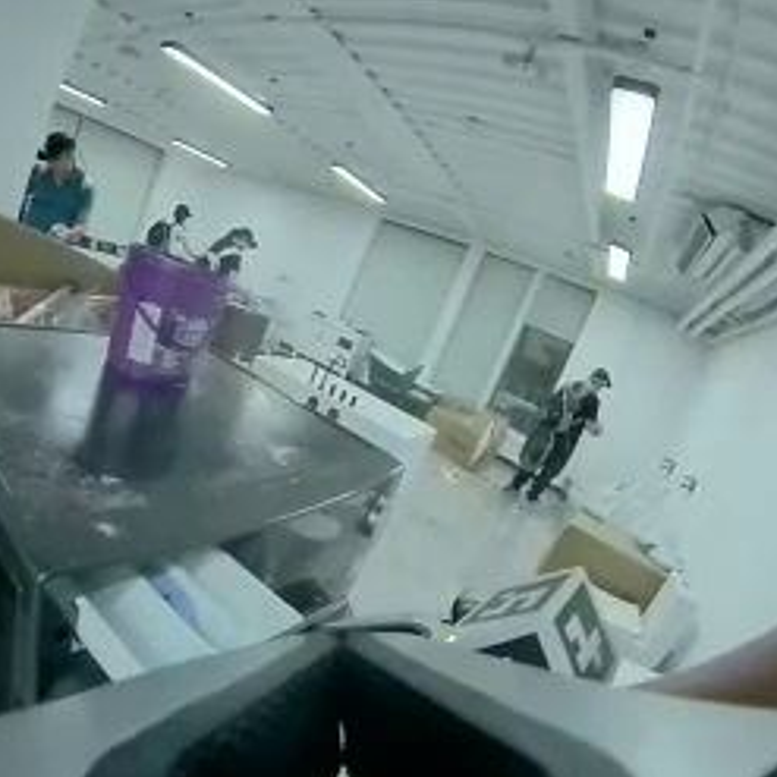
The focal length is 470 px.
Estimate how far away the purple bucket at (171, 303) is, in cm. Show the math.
Physical size ≈ 12.9 cm
Edges: (118, 308), (204, 338)
Apparent size = √((204 - 118)² + (338 - 308)²) = 91 px
Depth = focal length × physical size / apparent size = 470 × 12.9 / 91 = 66.6 cm
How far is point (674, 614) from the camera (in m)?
1.946
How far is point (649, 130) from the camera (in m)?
1.748
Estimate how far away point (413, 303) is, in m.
4.836
